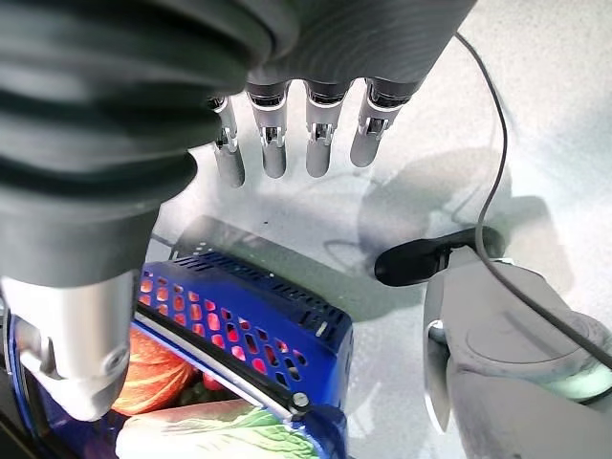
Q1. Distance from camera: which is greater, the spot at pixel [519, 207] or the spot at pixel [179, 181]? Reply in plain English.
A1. Between the spot at pixel [179, 181] and the spot at pixel [519, 207], the one that lies farther from the camera is the spot at pixel [519, 207].

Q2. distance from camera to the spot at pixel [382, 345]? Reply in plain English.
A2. Along the camera's viewing axis, the spot at pixel [382, 345] is 636 mm out.

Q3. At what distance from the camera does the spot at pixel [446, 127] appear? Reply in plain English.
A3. From the viewpoint of this photo, the spot at pixel [446, 127] is 528 mm away.

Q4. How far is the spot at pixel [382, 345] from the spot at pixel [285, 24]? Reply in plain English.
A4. The distance from the spot at pixel [382, 345] to the spot at pixel [285, 24] is 659 mm.

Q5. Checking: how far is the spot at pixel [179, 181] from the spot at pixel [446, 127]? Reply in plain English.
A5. Measured in 3D, the distance from the spot at pixel [179, 181] to the spot at pixel [446, 127] is 576 mm.

